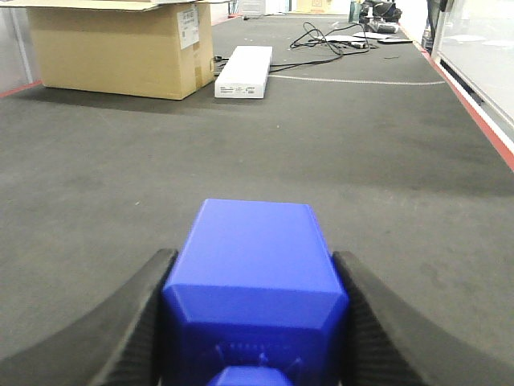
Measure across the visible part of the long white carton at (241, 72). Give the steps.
Real span ≈ 14.7 cm
Opposite edges: (220, 72), (268, 72)
Span in the image = 268 − 220 = 48 px
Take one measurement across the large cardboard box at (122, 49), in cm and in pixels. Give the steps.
Real span ≈ 51.3 cm
Opposite edges: (34, 49), (212, 49)
Span in the image = 212 − 34 = 178 px
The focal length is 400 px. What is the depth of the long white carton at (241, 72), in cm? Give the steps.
Depth = focal length × real span / span in the image = 400 × 14.7 / 48 = 122.5 cm
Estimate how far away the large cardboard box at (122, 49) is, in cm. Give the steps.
Depth = focal length × real span / span in the image = 400 × 51.3 / 178 = 115.3 cm
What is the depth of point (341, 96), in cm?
115.6
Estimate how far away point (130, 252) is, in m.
0.515
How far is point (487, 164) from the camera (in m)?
0.750
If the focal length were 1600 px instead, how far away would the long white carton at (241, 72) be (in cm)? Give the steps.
Depth = focal length × real span / span in the image = 1600 × 14.7 / 48 = 490.0 cm
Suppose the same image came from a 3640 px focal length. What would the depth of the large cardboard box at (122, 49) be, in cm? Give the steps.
Depth = focal length × real span / span in the image = 3640 × 51.3 / 178 = 1049.1 cm
